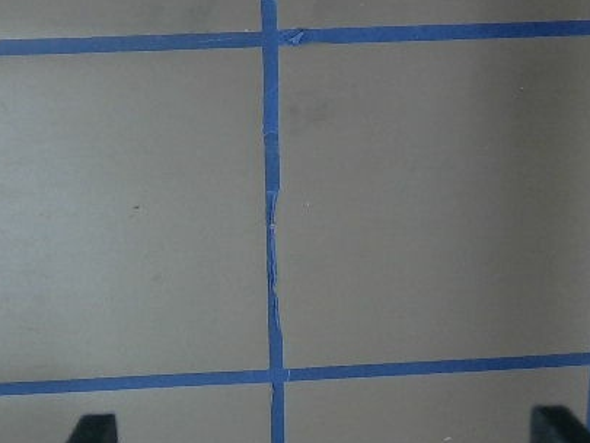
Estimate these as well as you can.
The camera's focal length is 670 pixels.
[INFO] range to point (414, 366) (centimetres): 50.6
[INFO] point (61, 12) depth (from camera) (centimetres): 41.9
[INFO] depth at point (139, 322) (centimetres): 48.0
[INFO] point (300, 149) distance from lens (centimetres): 45.6
[INFO] d(point (450, 239), point (414, 366)) (centimetres): 9.9
